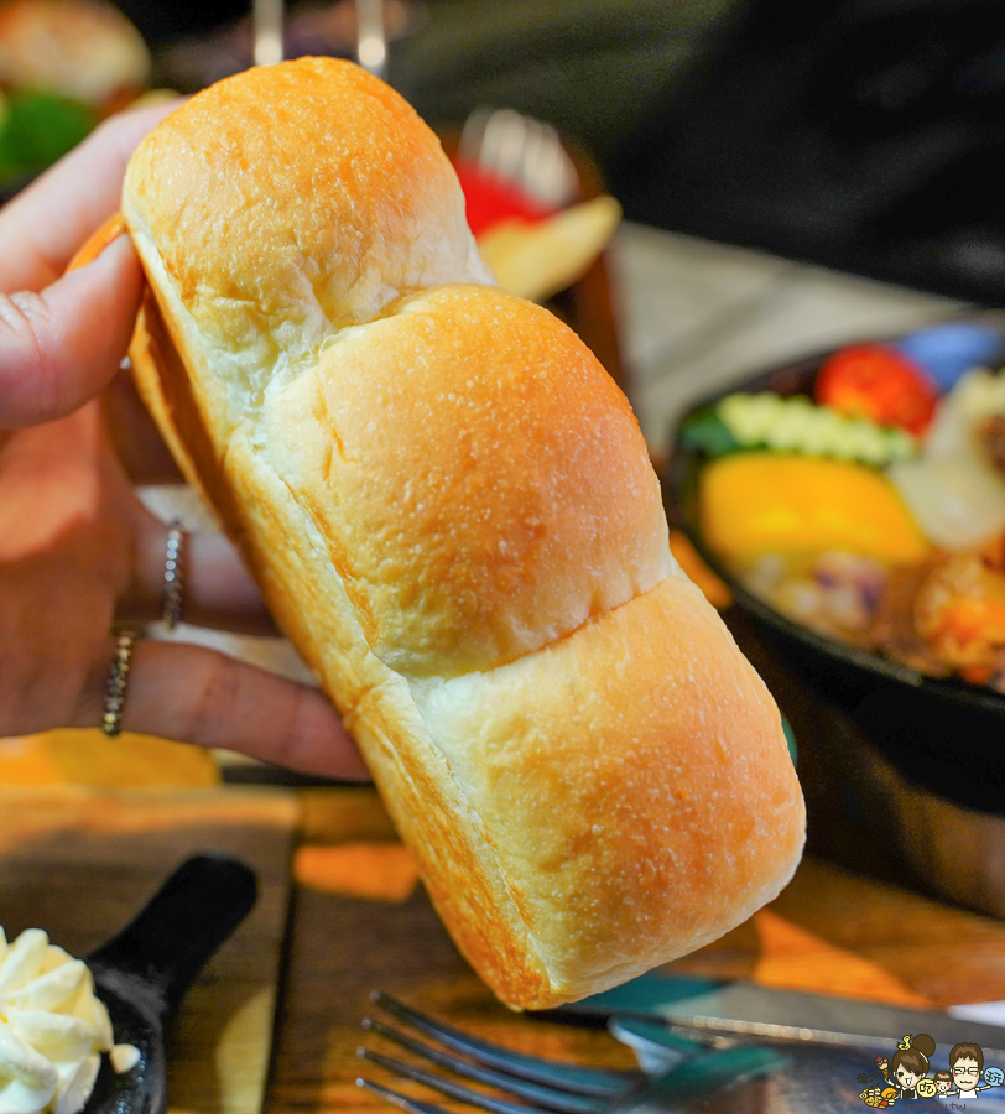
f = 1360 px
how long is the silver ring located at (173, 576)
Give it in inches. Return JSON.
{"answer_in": 0.7}

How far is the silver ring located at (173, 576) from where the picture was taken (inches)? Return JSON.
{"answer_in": 9.2}

